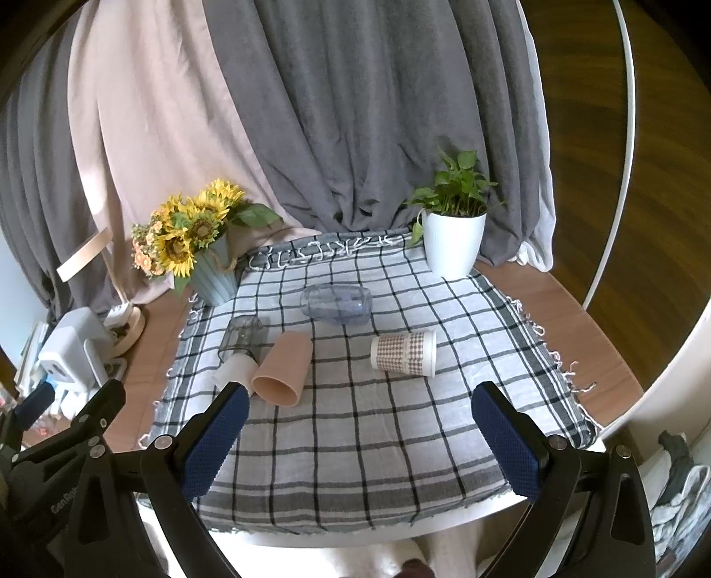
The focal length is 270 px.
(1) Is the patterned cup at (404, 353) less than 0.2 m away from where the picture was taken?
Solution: Nope
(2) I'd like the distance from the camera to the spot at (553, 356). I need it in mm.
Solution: 381 mm
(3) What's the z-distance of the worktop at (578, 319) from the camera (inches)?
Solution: 17.3 in
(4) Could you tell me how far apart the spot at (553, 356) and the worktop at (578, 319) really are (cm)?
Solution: 14.9 cm
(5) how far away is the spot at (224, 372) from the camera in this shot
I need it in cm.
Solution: 35.9 cm
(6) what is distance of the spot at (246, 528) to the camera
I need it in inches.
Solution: 9.7 in
